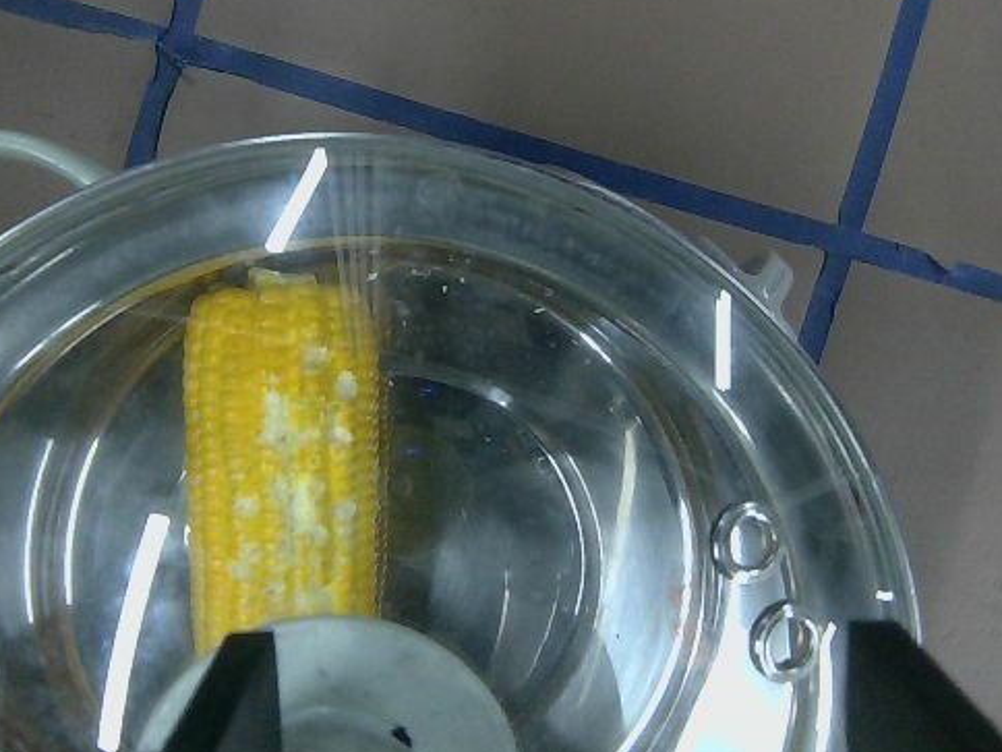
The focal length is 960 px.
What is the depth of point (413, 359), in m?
0.286
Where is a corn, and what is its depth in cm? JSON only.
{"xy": [280, 346], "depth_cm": 21.9}
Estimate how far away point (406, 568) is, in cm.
30.0
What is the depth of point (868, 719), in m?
0.138
